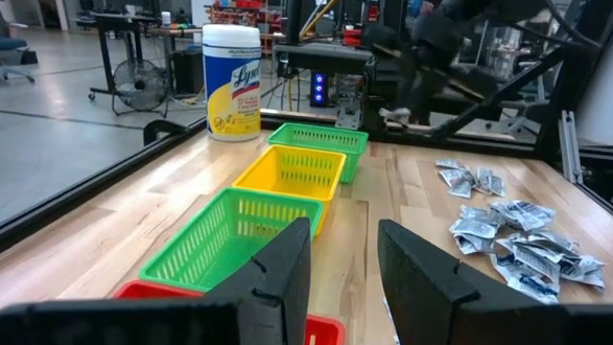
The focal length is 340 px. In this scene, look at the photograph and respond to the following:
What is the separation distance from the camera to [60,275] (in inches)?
12.81

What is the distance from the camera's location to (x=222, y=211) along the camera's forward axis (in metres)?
0.366

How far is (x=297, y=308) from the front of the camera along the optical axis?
77 mm

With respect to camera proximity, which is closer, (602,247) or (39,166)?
(602,247)

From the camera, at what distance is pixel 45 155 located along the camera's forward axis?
2.194 metres

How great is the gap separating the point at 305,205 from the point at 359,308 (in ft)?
0.383

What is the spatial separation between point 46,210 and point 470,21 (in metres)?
0.544

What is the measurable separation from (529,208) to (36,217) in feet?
2.038

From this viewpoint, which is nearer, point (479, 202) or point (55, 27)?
point (479, 202)

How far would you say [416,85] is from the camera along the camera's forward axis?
0.423 meters

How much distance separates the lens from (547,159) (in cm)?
70.4

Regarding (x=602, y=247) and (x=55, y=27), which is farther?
(x=55, y=27)

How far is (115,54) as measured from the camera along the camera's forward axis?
12.278ft

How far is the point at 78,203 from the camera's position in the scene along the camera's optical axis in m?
0.433

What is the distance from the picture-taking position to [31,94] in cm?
336.6

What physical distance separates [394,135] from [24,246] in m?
0.637

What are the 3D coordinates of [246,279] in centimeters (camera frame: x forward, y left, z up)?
(6.7, 1.2, -2.1)

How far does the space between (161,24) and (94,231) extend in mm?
3334

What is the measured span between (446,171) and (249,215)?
0.388 m

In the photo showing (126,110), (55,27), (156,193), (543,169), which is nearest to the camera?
(156,193)

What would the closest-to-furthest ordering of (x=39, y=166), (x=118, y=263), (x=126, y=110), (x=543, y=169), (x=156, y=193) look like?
(x=118, y=263) < (x=156, y=193) < (x=543, y=169) < (x=39, y=166) < (x=126, y=110)

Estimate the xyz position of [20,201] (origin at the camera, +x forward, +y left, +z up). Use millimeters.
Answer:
(1704, 1420, -143)

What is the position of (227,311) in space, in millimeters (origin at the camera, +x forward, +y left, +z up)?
(36, 8, -15)
